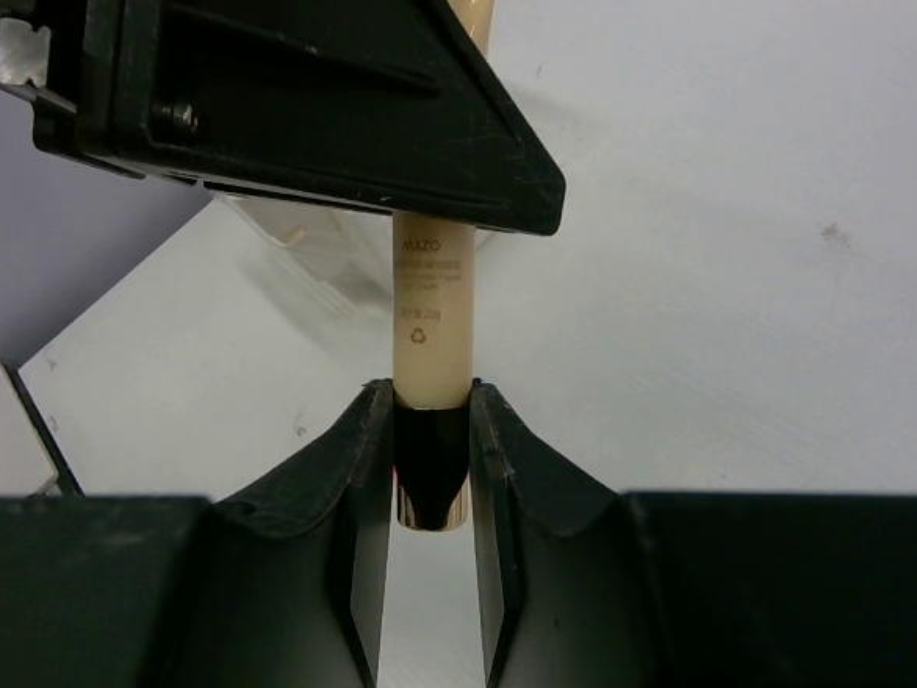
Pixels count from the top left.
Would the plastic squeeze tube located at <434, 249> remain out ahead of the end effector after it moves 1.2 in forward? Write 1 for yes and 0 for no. 0
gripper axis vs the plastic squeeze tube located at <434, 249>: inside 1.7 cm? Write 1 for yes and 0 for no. 0
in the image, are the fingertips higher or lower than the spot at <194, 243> lower
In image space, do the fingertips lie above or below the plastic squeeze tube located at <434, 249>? below
